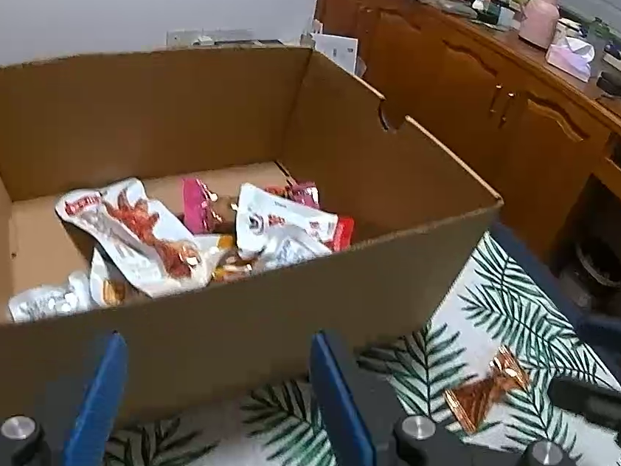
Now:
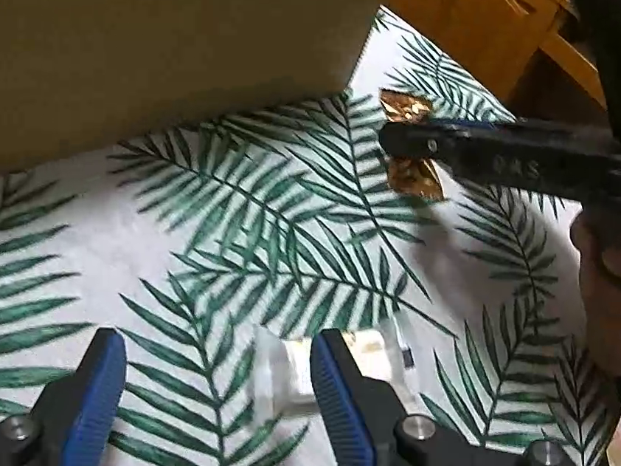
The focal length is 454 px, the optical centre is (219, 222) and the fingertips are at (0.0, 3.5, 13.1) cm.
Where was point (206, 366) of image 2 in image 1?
out of view
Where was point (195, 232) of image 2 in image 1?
out of view
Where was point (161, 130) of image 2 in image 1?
[281, 382]
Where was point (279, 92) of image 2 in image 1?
[374, 338]
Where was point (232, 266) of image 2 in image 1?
out of view
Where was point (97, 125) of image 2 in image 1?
[233, 385]
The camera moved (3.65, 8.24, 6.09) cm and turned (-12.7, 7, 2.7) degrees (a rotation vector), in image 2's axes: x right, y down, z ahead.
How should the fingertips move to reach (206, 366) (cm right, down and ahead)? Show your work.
Same point in image 1: out of view, so can't triangulate
Estimated depth ≈ 15.7 cm
Right of the camera ≈ -0.5 cm
Down from the camera ≈ 5.2 cm
Offset = (right, down, depth) − fingertips = (-0.5, 5.2, 15.7) − (0.0, 3.5, 13.1) = (-0.5, 1.7, 2.6) cm
Between the fingers? no
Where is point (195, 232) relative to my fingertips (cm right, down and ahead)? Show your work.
Same point in image 1: out of view, so can't triangulate
Estimated depth ≈ 19.0 cm
Right of the camera = (x − centre x) × depth / focal length = (195 − 219) × 19.0 / 454 = -1.0 cm
Down from the camera = (y − centre y) × depth / focal length = (232 − 222) × 19.0 / 454 = 0.4 cm
Offset = (right, down, depth) − fingertips = (-1.0, 0.4, 19.0) − (0.0, 3.5, 13.1) = (-1.0, -3.1, 5.9) cm
Between the fingers? no
